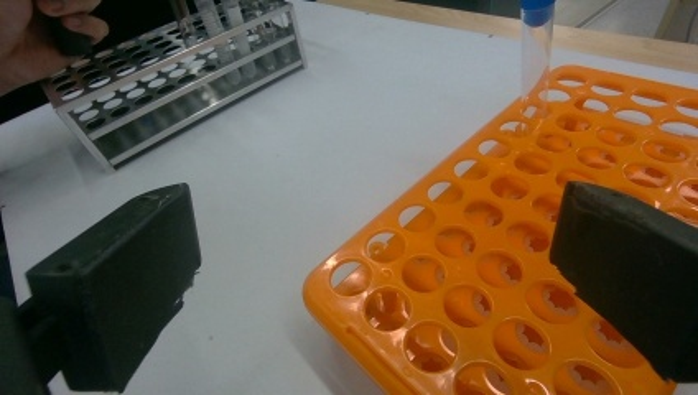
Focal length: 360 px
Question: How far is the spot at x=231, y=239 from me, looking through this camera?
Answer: Looks like 26 cm.

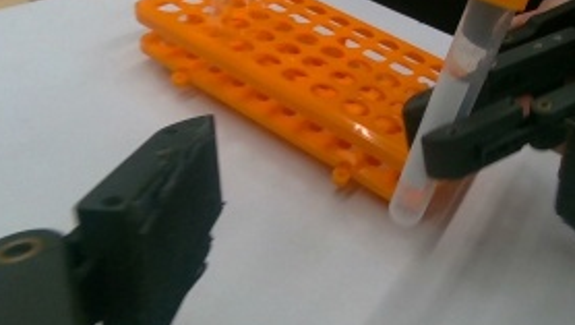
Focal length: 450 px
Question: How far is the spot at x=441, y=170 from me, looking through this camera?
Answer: Looks like 17 cm.

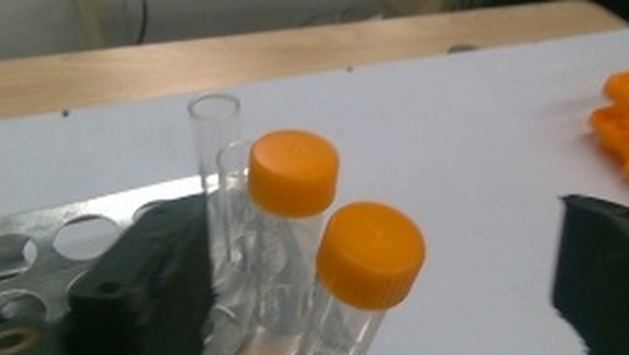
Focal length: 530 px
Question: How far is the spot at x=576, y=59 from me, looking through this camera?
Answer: Looks like 47 cm.

